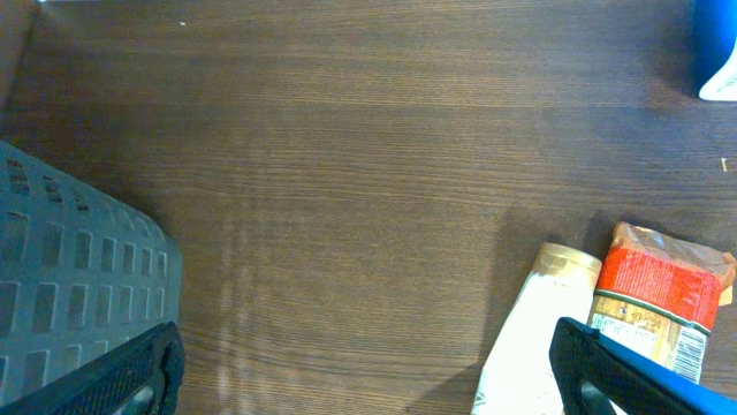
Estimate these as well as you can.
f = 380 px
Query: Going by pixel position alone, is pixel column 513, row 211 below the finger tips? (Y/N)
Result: N
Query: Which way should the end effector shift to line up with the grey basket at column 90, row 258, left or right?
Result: left
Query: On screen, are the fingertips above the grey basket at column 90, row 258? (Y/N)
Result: N
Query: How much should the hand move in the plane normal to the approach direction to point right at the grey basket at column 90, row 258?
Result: 7.2 inches to the left and 2.5 inches down
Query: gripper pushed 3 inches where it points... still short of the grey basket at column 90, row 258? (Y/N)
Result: Y
